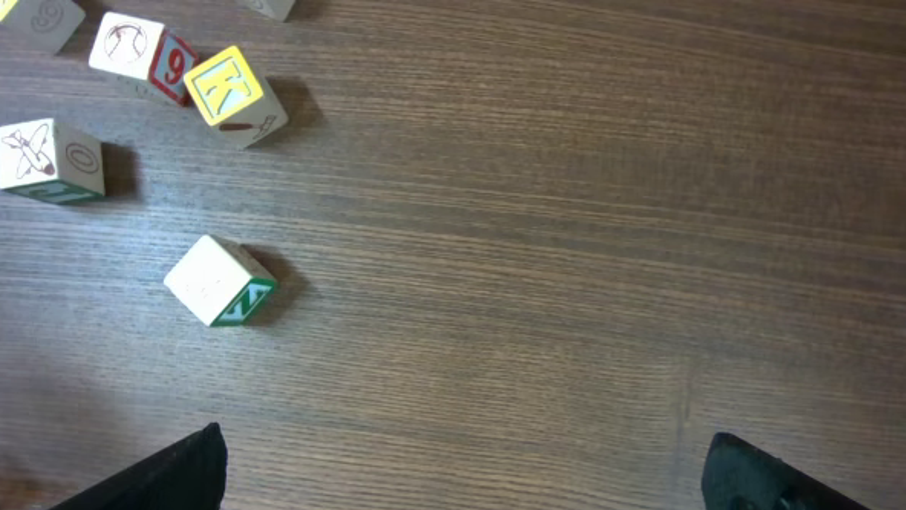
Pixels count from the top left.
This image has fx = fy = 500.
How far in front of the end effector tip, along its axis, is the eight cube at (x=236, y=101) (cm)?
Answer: The eight cube at (x=236, y=101) is 16.6 centimeters ahead.
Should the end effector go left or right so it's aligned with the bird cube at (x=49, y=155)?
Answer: It's left for the bird cube at (x=49, y=155).
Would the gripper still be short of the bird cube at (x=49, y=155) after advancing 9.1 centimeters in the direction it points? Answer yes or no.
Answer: Yes.
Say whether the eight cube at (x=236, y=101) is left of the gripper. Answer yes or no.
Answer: Yes.
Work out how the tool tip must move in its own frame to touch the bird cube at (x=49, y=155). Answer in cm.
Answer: The hand-frame displacement from the fingertips to the bird cube at (x=49, y=155) is 19.3 centimeters to the left, 2.7 centimeters up and 15.6 centimeters forward.
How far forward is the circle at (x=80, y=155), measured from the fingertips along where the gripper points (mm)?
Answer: Something like 171 millimeters.
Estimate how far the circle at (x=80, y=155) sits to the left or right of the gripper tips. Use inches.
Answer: Maybe 7.5 inches to the left.
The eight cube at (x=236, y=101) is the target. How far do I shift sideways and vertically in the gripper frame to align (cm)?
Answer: Move 10.6 centimeters to the left and 4.9 centimeters up.
